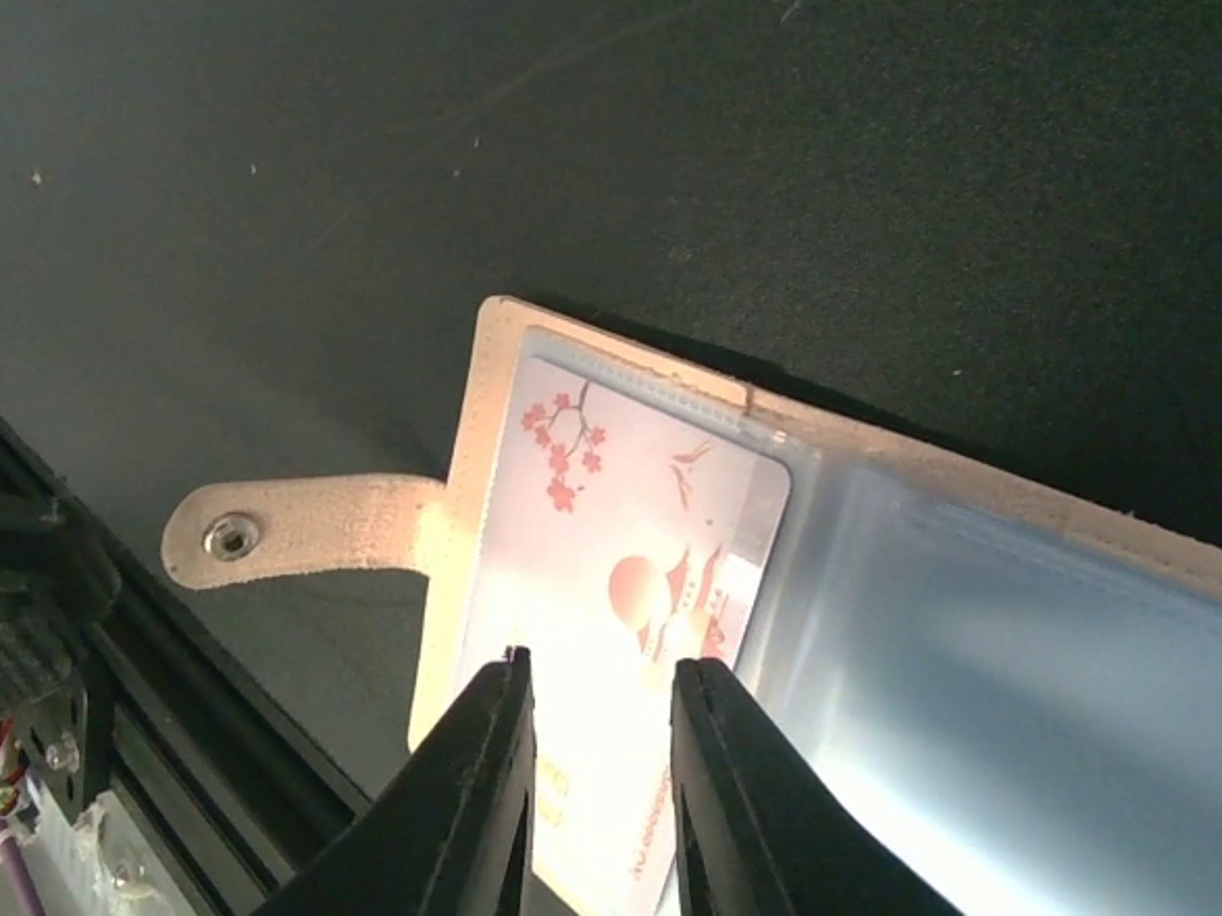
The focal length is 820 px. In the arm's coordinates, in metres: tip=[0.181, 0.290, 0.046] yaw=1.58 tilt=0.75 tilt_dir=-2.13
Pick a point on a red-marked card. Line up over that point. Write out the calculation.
Red-marked card: pixel (631, 521)
Where the gripper would land: (738, 628)
Offset right in the picture ≈ -0.020 m
Offset up in the picture ≈ 0.014 m
Picture right, in the arm's axes = (cos(yaw), sin(yaw)) = (cos(1.58), sin(1.58)) = (-0.009, 1.000)
Picture up, in the arm's axes = (-sin(yaw), cos(yaw)) = (-1.000, -0.009)
Move = offset right * picture right + offset up * picture up = -0.020 * (-0.009, 1.000) + 0.014 * (-1.000, -0.009) = (-0.014, -0.020) m
Goal = tip + move = (0.181, 0.290) + (-0.014, -0.020) = (0.167, 0.270) m
Length of the move = sqrt((-0.014)^2 + (-0.020)^2) = 0.024 m
Lined up to begin with (within 0.02 m)? 0.024 >= 0.02, so no
